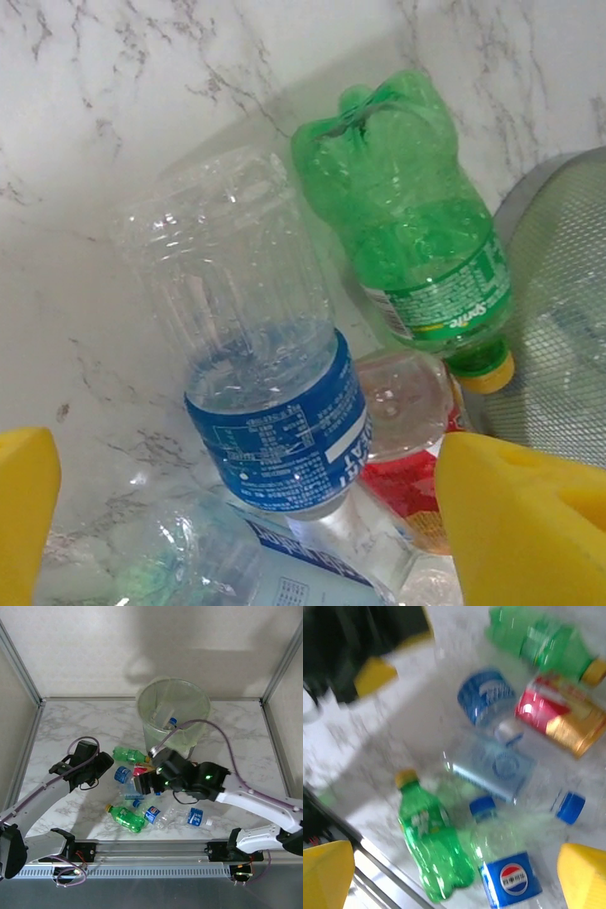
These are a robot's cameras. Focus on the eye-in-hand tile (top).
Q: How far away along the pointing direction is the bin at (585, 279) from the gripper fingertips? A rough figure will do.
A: 14 cm.
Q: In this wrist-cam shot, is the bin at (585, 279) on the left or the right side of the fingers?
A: Right.
